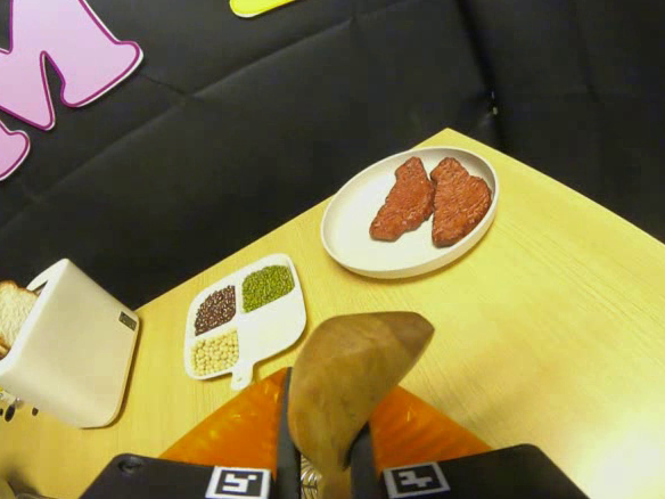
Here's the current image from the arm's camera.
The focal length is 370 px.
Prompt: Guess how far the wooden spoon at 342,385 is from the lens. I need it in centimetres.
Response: Depth: 9.4 centimetres.

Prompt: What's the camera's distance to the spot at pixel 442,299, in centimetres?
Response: It's roughly 29.8 centimetres from the lens.

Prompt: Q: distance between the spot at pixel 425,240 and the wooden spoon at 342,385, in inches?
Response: They're about 10.8 inches apart.

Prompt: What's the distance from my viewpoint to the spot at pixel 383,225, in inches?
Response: 15.0 inches or so.

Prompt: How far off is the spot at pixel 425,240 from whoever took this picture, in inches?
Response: I'd say 13.7 inches.

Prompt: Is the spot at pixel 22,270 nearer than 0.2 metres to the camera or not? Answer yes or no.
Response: No.

